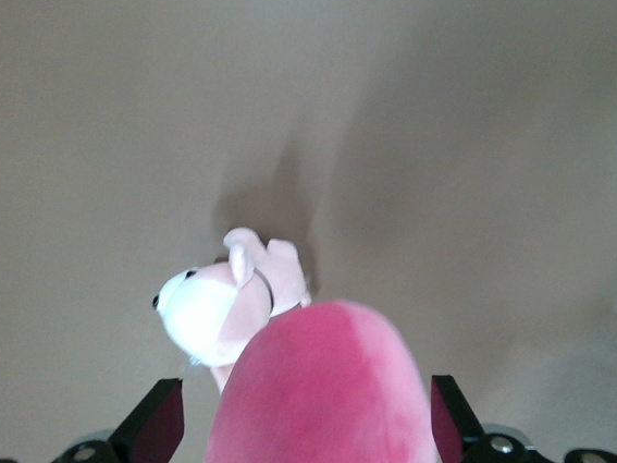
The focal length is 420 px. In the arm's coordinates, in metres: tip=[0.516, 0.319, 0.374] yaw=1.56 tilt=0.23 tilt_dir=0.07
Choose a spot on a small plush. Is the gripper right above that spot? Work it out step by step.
Small plush: at (212, 308)
Spot straight below the gripper: (316, 172)
Offset right in the picture ≈ -0.101 m
Offset up in the picture ≈ -0.098 m
Picture right, in the arm's axes = (cos(yaw), sin(yaw)) = (cos(1.56), sin(1.56)) = (0.011, 1.000)
Picture up, in the arm's axes = (-sin(yaw), cos(yaw)) = (-1.000, 0.011)
Move = offset right * picture right + offset up * picture up = -0.101 * (0.011, 1.000) + (-0.098) * (-1.000, 0.011) = (0.097, -0.102) m
New position = tip + move = (0.516, 0.319) + (0.097, -0.102) = (0.613, 0.217) m
Distance to move = sqrt(0.097^2 + (-0.102)^2) = 0.141 m
Lined up (within 0.02 m)? 0.141 >= 0.02, so no
